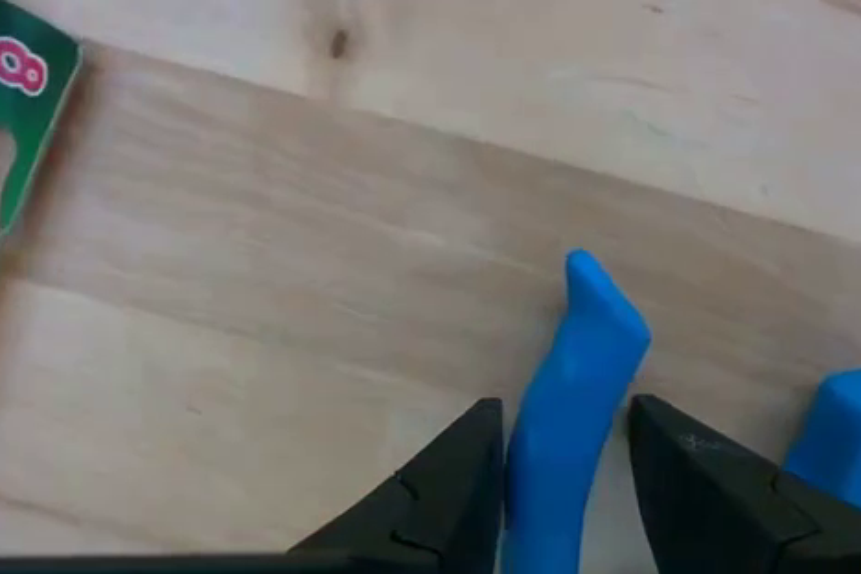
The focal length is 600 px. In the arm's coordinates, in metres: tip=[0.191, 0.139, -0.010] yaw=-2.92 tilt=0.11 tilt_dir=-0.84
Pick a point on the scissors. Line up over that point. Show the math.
Scissors: at (569, 433)
Where the gripper would land: (578, 431)
Offset right in the picture ≈ -0.002 m
Offset up in the picture ≈ 0.004 m
Picture right, in the arm's axes = (cos(yaw), sin(yaw)) = (cos(-2.92), sin(-2.92)) = (-0.976, -0.220)
Picture up, in the arm's axes = (-sin(yaw), cos(yaw)) = (0.220, -0.976)
Move = offset right × picture right + offset up × picture up = -0.002 × (-0.976, -0.220) + 0.004 × (0.220, -0.976) = (0.003, -0.003) m
Goal = tip + move = (0.191, 0.139) + (0.003, -0.003) = (0.194, 0.136) m
Length of the move = √(0.003² + (-0.003)²) = 0.004 m
Lined up to begin with (within 0.02 m)? 0.004 < 0.02, so yes
